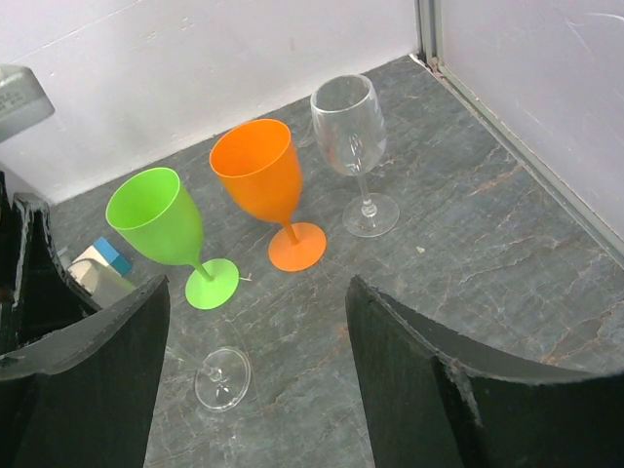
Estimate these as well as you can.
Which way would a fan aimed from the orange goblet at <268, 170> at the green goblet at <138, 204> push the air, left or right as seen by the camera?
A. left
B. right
A

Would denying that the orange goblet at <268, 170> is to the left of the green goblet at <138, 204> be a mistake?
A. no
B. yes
A

